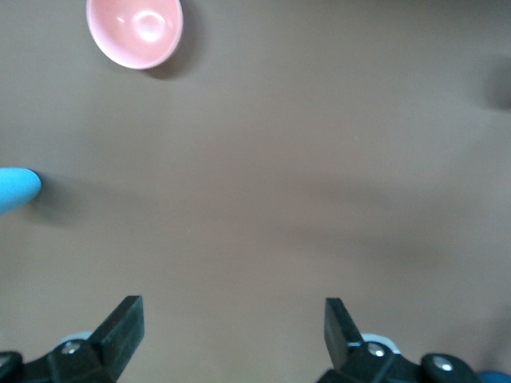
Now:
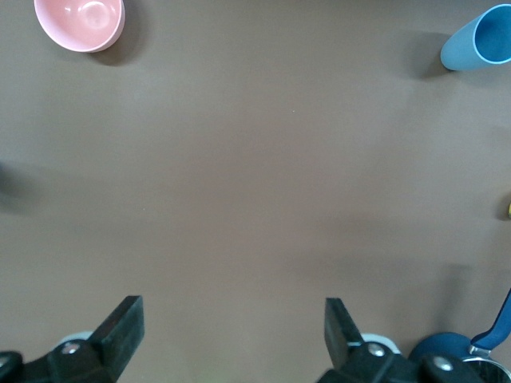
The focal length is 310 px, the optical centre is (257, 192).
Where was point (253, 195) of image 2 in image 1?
[304, 223]
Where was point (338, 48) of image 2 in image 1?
[412, 71]
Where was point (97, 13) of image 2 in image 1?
[151, 26]
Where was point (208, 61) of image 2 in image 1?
[268, 79]
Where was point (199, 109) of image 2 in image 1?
[254, 131]
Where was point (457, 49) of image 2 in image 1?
out of view
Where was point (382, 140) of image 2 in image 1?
[450, 173]
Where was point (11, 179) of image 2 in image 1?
[53, 192]
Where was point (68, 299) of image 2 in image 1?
[106, 313]
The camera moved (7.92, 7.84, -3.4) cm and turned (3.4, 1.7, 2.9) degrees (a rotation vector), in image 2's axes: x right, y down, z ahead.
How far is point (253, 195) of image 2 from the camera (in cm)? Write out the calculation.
Same point in image 1: (304, 223)
Lens distortion: small
Corrected for the turn = (304, 223) rotated by (-3.4, -1.7, -2.9) degrees = (297, 239)
Shift in x = 297 − 253 = 44 px
Pixels from centre = 297 − 257 = 40 px
Depth = (focal length × move right − pixels from centre × move ahead) / shift = (310 × 7.92 − 40 × (-3.4)) / 44 = (2455.2 − (-136)) / 44 = 2591.2 / 44 = 58.9 cm
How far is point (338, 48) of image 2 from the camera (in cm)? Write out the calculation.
Same point in image 1: (412, 71)
Lens distortion: small
Corrected for the turn = (412, 71) rotated by (-3.4, -1.7, -2.9) degrees = (392, 86)
Shift in x = 392 − 338 = 54 px
Pixels from centre = 392 − 257 = 135 px
Depth = (focal length × move right − pixels from centre × move ahead) / shift = (310 × 7.92 − 135 × (-3.4)) / 54 = (2455.2 − (-459)) / 54 = 2914.2 / 54 = 54.0 cm
